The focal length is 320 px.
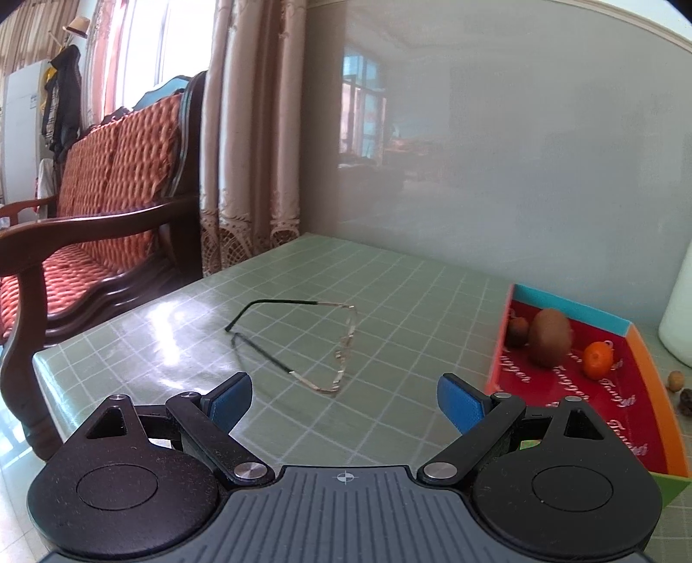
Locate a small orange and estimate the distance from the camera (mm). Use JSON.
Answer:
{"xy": [598, 360], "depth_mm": 249}

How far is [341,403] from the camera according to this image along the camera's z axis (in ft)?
0.772

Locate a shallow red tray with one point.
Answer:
(623, 416)

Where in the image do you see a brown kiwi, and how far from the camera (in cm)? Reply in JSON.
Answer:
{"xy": [550, 337], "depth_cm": 26.3}

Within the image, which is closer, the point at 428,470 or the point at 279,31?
the point at 428,470

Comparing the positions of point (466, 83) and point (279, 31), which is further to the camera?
point (279, 31)

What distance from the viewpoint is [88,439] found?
2.26 inches

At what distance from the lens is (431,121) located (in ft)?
1.594

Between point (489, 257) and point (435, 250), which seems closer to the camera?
point (489, 257)

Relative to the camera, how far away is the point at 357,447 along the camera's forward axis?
0.655 ft

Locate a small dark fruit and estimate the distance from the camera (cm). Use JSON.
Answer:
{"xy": [518, 331], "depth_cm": 30.1}

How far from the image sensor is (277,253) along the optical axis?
0.519 m

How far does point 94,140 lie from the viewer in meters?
0.899

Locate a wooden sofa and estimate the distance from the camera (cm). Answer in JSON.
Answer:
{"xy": [95, 207], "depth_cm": 87.3}

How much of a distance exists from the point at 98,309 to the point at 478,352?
701mm

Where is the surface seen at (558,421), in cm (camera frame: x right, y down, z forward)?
(6.1, 3.5, 7.3)

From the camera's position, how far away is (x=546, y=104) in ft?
1.218

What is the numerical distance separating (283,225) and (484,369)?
486mm

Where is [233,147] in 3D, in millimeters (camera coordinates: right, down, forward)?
(-209, -282, 529)

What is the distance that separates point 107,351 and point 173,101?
67.6 cm

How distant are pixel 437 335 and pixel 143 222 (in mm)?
579

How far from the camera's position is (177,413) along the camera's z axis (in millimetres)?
80
